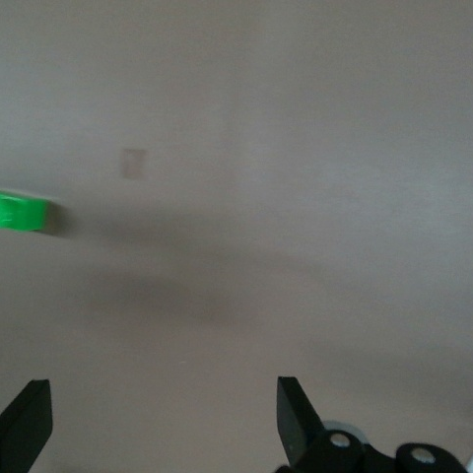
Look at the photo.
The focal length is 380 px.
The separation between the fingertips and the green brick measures 26.0 centimeters.
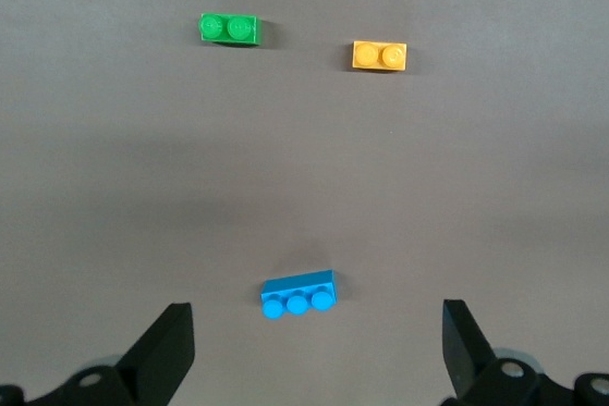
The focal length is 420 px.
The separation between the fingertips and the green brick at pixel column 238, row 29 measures 38.7 centimeters.
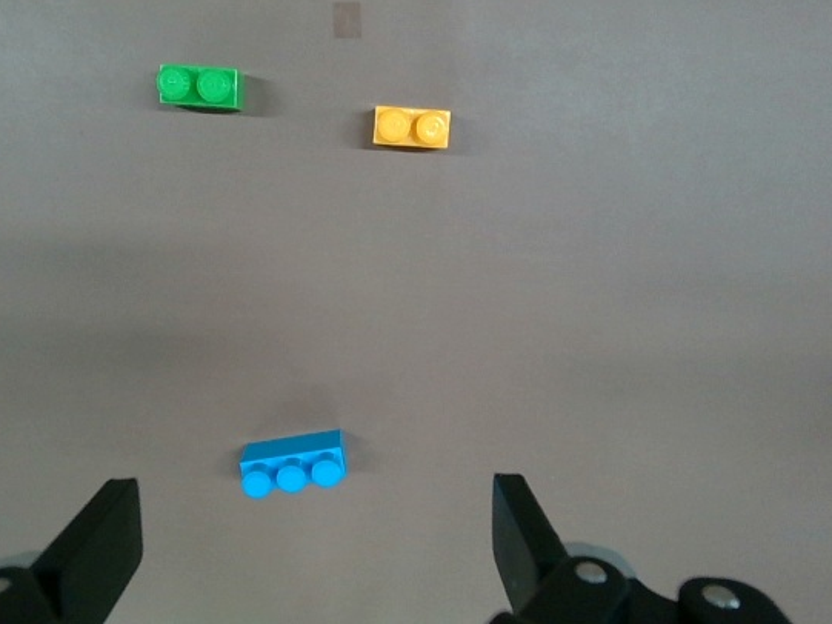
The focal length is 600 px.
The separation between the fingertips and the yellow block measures 37.1 centimeters.
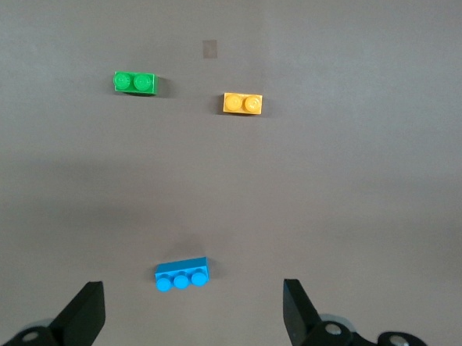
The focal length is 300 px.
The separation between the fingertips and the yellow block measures 37.2 centimeters.
